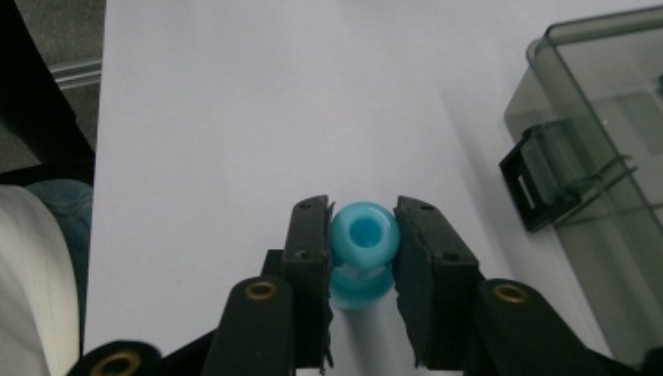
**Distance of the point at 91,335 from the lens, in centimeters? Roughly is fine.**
That's 12 centimeters.

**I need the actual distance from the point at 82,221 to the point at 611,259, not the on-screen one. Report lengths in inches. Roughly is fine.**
12 inches

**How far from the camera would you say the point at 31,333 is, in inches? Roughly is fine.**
It's roughly 9 inches from the lens.

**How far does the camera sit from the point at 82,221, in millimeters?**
Looks like 266 millimeters.

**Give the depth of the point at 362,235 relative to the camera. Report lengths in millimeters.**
Depth: 81 millimeters.

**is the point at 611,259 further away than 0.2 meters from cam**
No

